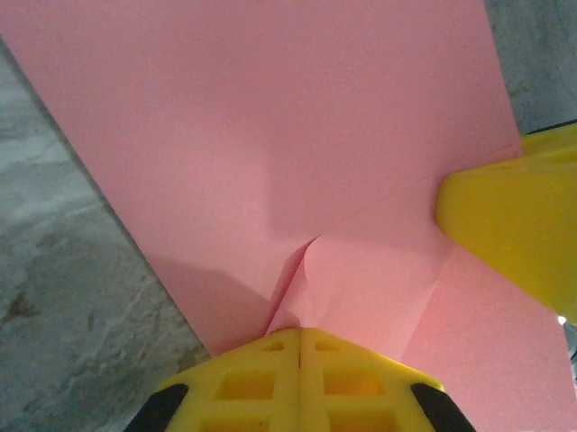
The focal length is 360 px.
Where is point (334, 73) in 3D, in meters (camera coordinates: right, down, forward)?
(0.010, -0.033, 0.082)

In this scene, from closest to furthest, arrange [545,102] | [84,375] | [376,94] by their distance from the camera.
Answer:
[84,375]
[376,94]
[545,102]

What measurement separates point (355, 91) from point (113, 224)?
0.06m

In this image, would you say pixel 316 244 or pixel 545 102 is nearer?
pixel 316 244

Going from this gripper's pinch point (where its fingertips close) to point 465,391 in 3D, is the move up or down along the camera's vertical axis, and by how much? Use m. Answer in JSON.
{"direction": "down", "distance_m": 0.028}

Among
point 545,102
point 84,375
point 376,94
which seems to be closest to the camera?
point 84,375

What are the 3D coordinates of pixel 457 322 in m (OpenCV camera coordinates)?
(0.056, 0.036, 0.119)

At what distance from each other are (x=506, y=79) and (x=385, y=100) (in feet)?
0.18

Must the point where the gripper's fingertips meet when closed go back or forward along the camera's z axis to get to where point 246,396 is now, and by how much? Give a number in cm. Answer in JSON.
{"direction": "back", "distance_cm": 2.0}

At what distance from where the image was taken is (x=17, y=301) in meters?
0.06

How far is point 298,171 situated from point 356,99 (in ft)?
0.08

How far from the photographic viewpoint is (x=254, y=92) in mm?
73

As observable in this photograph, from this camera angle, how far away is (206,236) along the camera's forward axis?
75mm

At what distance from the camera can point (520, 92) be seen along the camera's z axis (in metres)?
0.12

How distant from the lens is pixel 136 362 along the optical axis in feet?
0.24

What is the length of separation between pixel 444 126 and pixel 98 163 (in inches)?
3.69

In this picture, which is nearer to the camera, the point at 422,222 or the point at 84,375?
the point at 84,375

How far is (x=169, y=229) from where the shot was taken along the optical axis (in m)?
0.07

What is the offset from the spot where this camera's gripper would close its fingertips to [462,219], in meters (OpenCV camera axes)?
(0.043, -0.034, 0.000)

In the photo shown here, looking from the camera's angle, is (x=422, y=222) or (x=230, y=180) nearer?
(x=230, y=180)

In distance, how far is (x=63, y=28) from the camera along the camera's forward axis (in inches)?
2.16

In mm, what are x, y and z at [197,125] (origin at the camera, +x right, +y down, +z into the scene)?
(-19, -18, 69)

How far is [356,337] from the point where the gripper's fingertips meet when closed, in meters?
0.02

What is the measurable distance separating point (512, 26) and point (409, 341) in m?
0.11

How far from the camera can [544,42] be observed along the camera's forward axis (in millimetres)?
124

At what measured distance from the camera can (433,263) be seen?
113 millimetres
